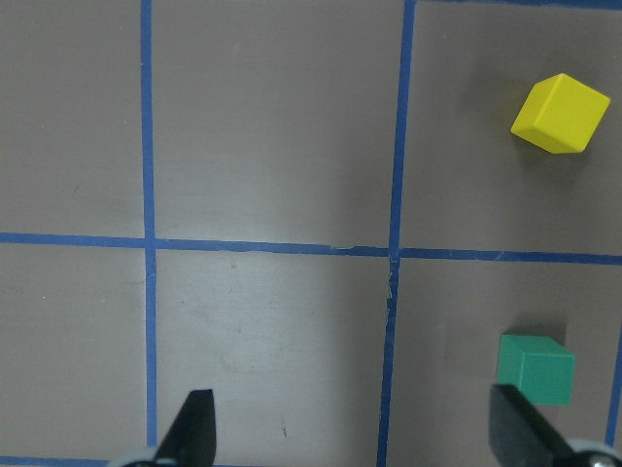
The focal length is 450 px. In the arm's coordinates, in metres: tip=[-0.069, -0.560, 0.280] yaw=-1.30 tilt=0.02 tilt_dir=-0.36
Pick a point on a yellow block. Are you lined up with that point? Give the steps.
Yellow block: at (562, 111)
Where the gripper would land: (324, 265)
Gap right in the picture ≈ 0.202 m
Gap up in the picture ≈ 0.136 m
Picture right, in the arm's axes = (cos(yaw), sin(yaw)) = (cos(-1.30), sin(-1.30)) = (0.267, -0.964)
Picture up, in the arm's axes = (-sin(yaw), cos(yaw)) = (0.964, 0.267)
Move = gap right · picture right + gap up · picture up = 0.202 · (0.267, -0.964) + 0.136 · (0.964, 0.267) = (0.185, -0.158) m
New position = tip + move = (-0.069, -0.560) + (0.185, -0.158) = (0.116, -0.718) m
Length of the move = √(0.185² + (-0.158)²) = 0.243 m
Lined up (within 0.02 m)? 0.243 ≥ 0.02, so no
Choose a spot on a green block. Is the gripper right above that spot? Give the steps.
Green block: at (535, 364)
Where the gripper would land: (324, 265)
Gap right in the picture ≈ 0.189 m
Gap up in the picture ≈ -0.088 m
Picture right, in the arm's axes = (cos(yaw), sin(yaw)) = (cos(-1.30), sin(-1.30)) = (0.267, -0.964)
Picture up, in the arm's axes = (-sin(yaw), cos(yaw)) = (0.964, 0.267)
Move = gap right · picture right + gap up · picture up = 0.189 · (0.267, -0.964) + (-0.088) · (0.964, 0.267) = (-0.034, -0.206) m
New position = tip + move = (-0.069, -0.560) + (-0.034, -0.206) = (-0.103, -0.766) m
Length of the move = √((-0.034)² + (-0.206)²) = 0.209 m
Lined up (within 0.02 m)? 0.209 ≥ 0.02, so no
